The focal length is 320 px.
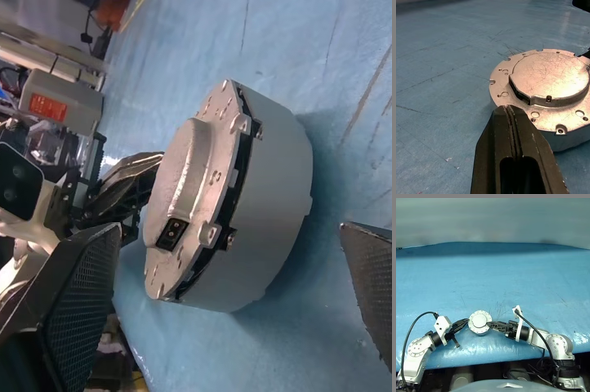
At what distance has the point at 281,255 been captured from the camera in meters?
0.103

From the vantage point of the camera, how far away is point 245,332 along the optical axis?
0.138 m

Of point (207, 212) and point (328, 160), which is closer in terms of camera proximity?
point (207, 212)

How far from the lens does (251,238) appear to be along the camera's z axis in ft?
0.327

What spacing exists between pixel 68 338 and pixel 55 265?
16mm

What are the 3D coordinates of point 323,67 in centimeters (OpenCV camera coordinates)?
(5.5, -5.6, 13.9)

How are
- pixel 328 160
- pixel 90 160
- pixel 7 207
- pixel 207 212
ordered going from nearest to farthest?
pixel 207 212 < pixel 328 160 < pixel 7 207 < pixel 90 160

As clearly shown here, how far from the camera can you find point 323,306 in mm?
108

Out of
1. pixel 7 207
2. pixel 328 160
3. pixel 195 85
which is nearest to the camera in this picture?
pixel 328 160

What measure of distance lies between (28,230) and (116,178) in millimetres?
67

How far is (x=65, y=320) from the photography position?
64 millimetres

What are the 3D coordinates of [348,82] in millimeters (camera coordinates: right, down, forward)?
(59, -44, 124)

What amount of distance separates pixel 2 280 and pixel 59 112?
0.527m

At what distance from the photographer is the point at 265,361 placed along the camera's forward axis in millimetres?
125

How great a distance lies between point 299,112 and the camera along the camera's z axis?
14.5 centimetres

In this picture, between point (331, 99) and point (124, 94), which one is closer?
point (331, 99)

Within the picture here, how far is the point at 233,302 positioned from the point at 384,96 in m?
0.089

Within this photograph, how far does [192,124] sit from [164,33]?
32.1cm

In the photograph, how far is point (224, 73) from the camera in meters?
0.220

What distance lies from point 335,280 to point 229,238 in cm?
4.0

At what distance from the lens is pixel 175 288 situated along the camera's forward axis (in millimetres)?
111

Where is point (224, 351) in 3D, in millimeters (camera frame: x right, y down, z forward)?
(13, 71, 147)

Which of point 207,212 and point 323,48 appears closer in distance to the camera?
point 207,212
